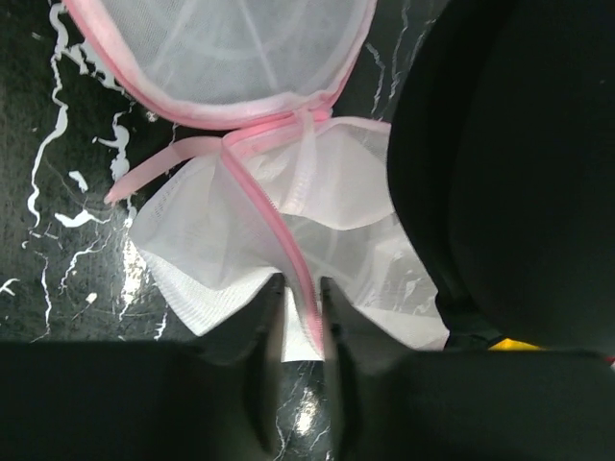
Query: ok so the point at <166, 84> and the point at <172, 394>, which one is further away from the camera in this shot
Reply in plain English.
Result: Probably the point at <166, 84>.
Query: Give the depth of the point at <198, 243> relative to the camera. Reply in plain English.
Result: Depth: 17.2 cm.
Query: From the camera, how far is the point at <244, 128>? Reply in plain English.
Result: Close to 19.5 cm.
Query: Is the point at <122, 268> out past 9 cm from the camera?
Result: Yes.
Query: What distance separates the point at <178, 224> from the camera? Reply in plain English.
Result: The point at <178, 224> sits about 17.3 cm away.
